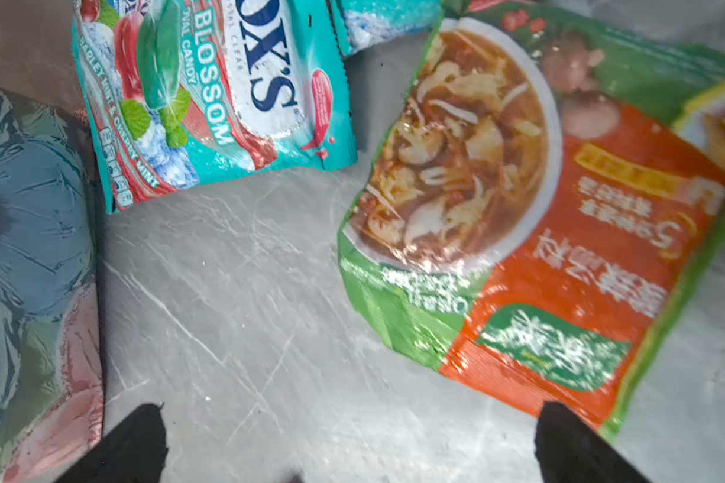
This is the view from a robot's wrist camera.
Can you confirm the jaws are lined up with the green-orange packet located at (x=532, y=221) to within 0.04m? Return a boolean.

false

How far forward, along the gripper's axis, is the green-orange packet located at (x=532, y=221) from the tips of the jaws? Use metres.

0.068

